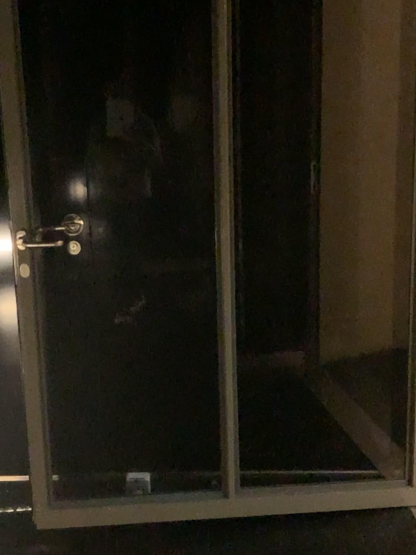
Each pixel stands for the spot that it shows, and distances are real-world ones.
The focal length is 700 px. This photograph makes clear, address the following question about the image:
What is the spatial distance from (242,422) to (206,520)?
1.20 feet

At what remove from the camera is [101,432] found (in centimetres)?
268

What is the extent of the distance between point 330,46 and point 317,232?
0.63 metres

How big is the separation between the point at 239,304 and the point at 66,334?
2.11 feet

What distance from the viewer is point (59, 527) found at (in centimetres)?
252

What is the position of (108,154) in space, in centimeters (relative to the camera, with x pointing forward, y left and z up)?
(237, 34, 42)

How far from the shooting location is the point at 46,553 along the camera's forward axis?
244cm

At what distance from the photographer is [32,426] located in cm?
241

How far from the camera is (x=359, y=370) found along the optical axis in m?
2.61

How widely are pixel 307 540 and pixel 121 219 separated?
125 centimetres

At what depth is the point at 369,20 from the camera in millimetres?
2263

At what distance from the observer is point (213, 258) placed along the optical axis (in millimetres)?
2324

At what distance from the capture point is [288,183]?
2.42 m

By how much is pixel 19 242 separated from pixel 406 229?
1284mm

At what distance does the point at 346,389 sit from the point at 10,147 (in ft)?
4.85

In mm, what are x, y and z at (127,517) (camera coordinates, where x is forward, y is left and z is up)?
(2524, 286, -848)

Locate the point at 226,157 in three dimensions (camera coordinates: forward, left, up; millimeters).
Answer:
(2235, -59, 386)

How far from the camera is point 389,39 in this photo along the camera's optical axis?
2261mm
